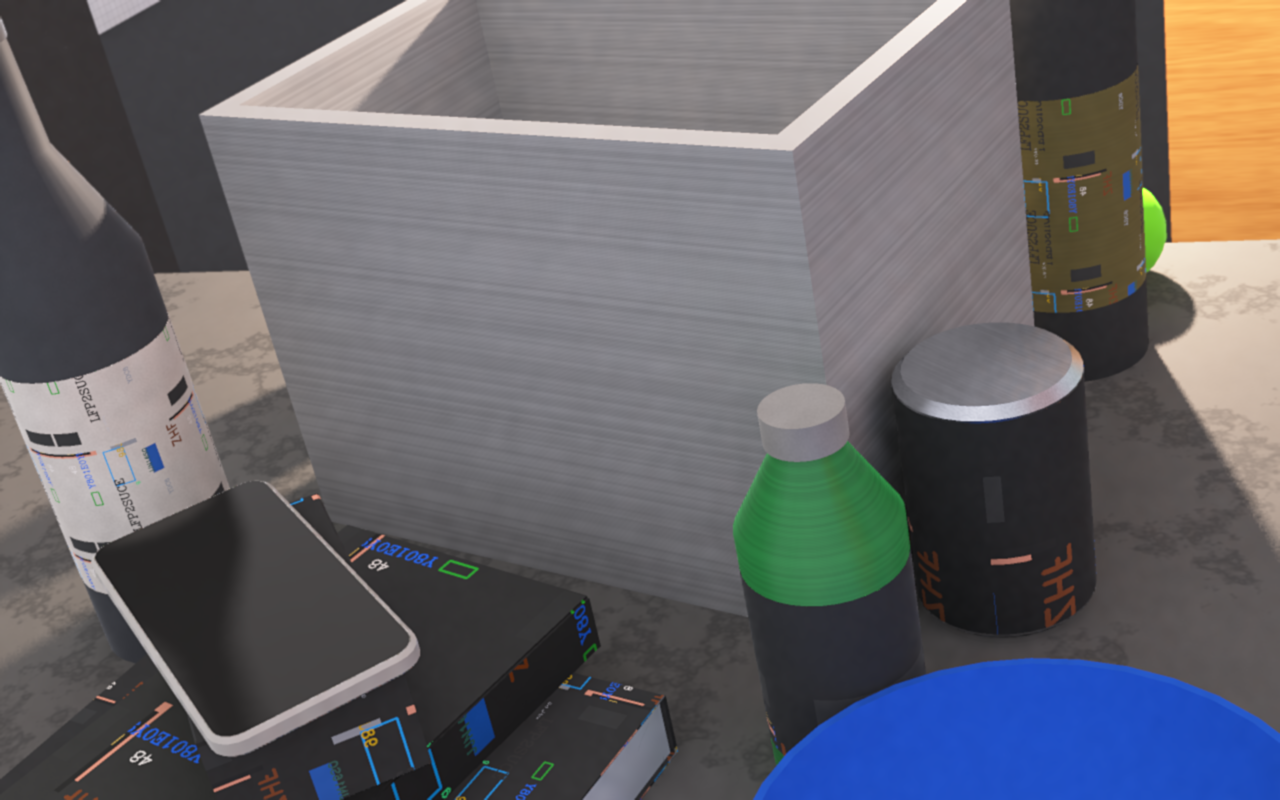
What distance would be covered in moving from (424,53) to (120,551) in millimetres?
320

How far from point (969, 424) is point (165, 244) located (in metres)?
2.589

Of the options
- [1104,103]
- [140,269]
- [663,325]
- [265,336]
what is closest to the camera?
[663,325]

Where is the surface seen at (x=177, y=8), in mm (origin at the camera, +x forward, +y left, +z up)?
(4987, 1338, 1133)

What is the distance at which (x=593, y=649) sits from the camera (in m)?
0.691

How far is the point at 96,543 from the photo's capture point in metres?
0.760

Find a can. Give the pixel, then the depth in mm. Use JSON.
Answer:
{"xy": [997, 477], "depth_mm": 657}

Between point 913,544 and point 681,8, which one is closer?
point 913,544

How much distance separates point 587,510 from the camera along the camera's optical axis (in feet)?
2.504

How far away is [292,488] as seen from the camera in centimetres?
91.0

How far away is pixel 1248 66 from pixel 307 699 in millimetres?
1497

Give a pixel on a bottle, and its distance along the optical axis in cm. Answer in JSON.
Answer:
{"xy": [823, 568], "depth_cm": 58.2}

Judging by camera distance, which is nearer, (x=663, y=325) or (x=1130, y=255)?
(x=663, y=325)

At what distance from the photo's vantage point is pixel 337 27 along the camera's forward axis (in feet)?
14.776

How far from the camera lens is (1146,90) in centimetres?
315.2

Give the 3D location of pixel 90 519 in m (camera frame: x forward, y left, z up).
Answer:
(0.753, 0.240, -0.052)

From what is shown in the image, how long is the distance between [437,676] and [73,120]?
7.789 feet

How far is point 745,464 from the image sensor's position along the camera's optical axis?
0.697 metres

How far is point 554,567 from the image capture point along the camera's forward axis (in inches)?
31.34
